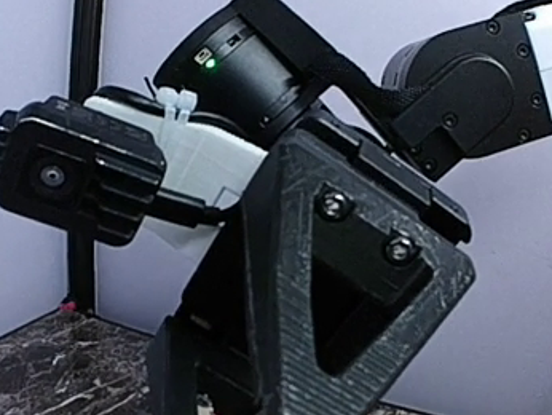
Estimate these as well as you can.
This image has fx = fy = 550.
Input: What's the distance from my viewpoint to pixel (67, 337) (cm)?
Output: roughly 64.0 centimetres
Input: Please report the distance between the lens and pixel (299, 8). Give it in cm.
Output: roughly 61.4 centimetres
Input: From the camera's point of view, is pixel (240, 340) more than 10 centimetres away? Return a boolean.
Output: true
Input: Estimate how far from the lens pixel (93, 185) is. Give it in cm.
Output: roughly 16.1 centimetres
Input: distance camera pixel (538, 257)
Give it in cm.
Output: roughly 54.8 centimetres
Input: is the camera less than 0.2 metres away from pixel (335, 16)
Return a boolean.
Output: false
